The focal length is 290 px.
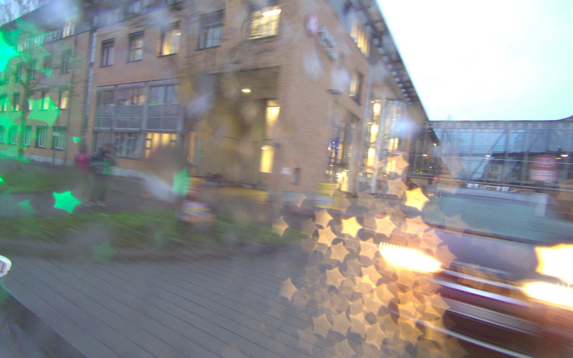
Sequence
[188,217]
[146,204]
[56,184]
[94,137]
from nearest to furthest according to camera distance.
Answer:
[188,217] → [146,204] → [56,184] → [94,137]

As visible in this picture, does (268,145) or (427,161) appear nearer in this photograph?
(268,145)

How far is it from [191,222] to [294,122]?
10.3 m

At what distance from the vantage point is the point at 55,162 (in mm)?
26821

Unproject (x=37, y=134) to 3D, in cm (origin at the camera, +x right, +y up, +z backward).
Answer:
(-2509, 509, -2954)

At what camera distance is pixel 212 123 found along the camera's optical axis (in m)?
19.3

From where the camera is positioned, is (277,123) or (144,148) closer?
(277,123)

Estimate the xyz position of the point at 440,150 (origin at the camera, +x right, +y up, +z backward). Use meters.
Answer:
(21.46, 4.92, -41.54)

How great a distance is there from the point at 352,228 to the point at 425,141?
3863 centimetres

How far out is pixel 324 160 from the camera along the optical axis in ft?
61.0

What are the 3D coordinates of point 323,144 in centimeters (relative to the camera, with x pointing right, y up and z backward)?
(217, 252, -1808)

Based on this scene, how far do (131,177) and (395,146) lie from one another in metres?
31.2

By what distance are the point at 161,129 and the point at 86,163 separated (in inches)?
385

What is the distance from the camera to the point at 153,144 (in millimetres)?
20158

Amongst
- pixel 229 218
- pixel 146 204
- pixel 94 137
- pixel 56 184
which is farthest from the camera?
pixel 94 137

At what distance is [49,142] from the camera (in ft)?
91.1

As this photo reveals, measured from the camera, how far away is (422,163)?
42.6 m

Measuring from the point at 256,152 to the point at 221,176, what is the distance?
437 cm

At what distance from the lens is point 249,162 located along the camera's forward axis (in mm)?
21503

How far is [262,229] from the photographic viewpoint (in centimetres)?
737

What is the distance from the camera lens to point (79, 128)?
24.8m

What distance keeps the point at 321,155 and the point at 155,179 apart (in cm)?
1084

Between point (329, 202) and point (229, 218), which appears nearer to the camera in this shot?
point (229, 218)
